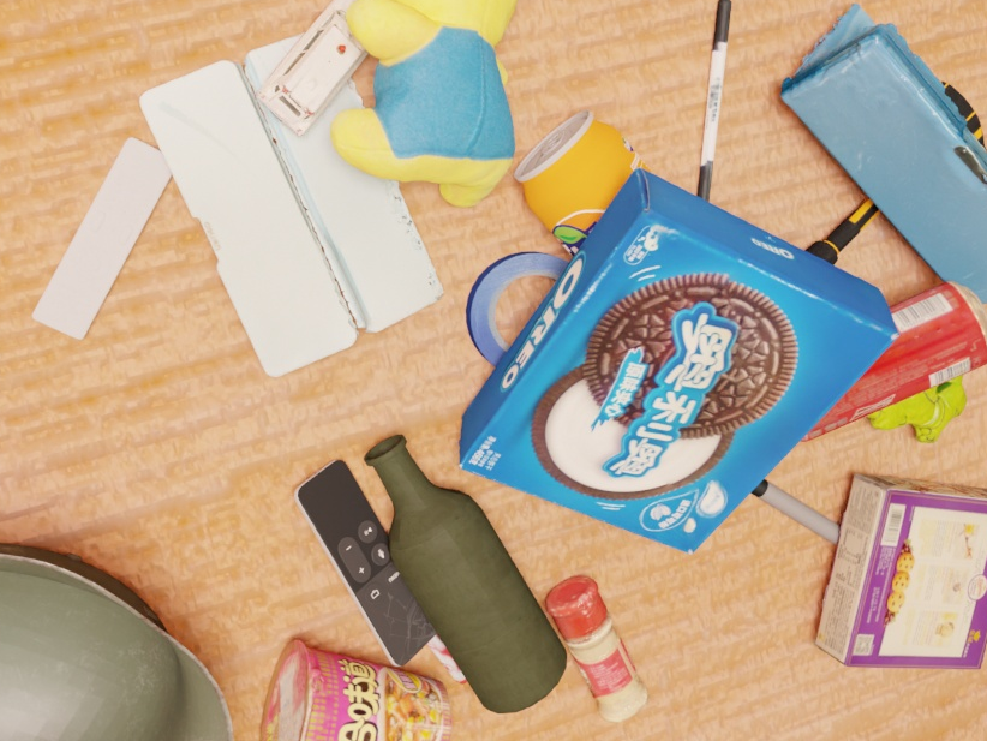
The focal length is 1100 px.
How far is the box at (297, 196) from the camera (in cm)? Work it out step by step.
Edge pixels: (221, 60), (351, 346)
True span across the line of sight ≈ 20.3 cm
Span in pixels = √((351 − 221)² + (346 − 60)²) = 314 px
Distance from the camera = focal length × true span / span in pixels = 1100 × 20.3 / 314 = 71.1 cm
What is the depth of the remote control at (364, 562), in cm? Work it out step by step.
Edge pixels: (316, 472), (420, 652)
True span across the line of sight ≈ 14.3 cm
Span in pixels = √((420 − 316)² + (652 − 472)²) = 208 px
Distance from the camera = focal length × true span / span in pixels = 1100 × 14.3 / 208 = 75.6 cm
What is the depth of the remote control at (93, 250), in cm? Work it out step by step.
Edge pixels: (154, 146), (54, 330)
True span across the line of sight ≈ 13.3 cm
Span in pixels = √((154 − 54)² + (330 − 146)²) = 209 px
Distance from the camera = focal length × true span / span in pixels = 1100 × 13.3 / 209 = 70.0 cm
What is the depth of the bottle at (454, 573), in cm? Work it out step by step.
Edge pixels: (378, 442), (536, 704)
True span across the line of sight ≈ 21.2 cm
Span in pixels = √((536 − 378)² + (704 − 442)²) = 306 px
Distance from the camera = focal length × true span / span in pixels = 1100 × 21.2 / 306 = 76.2 cm
